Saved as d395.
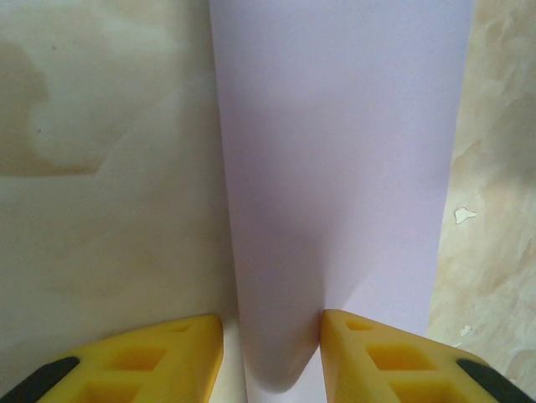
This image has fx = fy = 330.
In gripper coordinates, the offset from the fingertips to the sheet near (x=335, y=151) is 0.7 in to the right, 1.8 in up and 0.7 in forward.
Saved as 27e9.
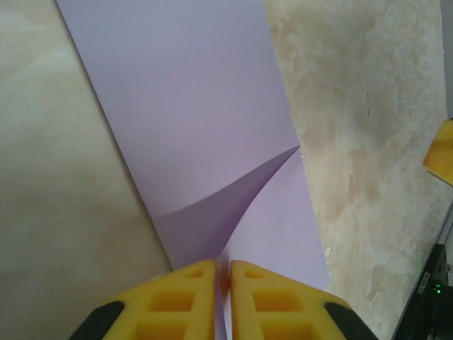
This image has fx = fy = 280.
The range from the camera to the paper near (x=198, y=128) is 4.4 in.
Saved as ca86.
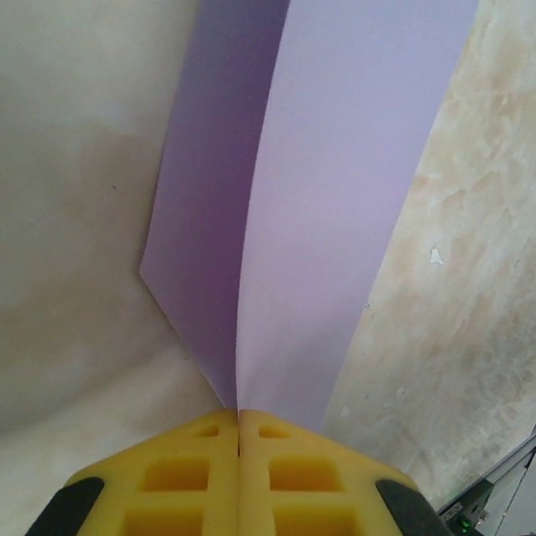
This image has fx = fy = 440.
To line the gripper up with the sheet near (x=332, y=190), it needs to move 1.0 in to the right.
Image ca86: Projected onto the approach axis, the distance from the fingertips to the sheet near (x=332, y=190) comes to 2.1 in.
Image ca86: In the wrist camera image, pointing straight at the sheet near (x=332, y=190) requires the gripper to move up.
